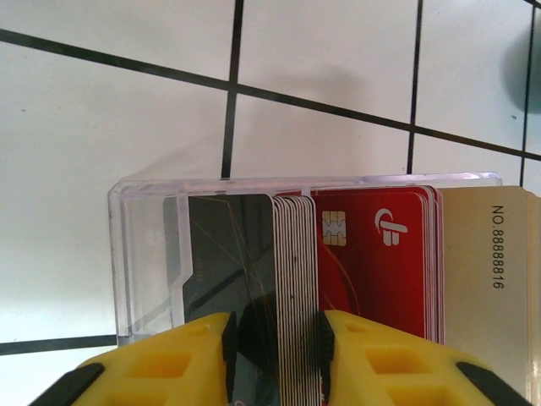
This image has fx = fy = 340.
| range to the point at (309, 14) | 150 mm |
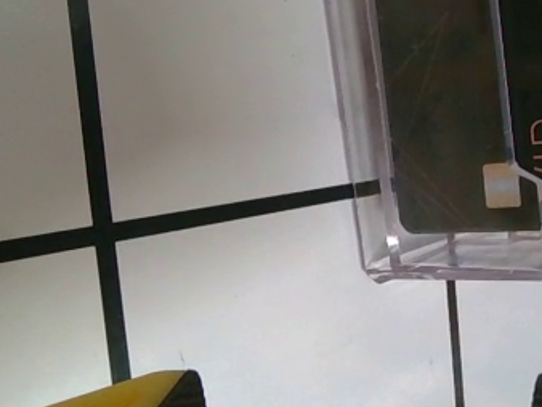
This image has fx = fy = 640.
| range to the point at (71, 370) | 132 mm |
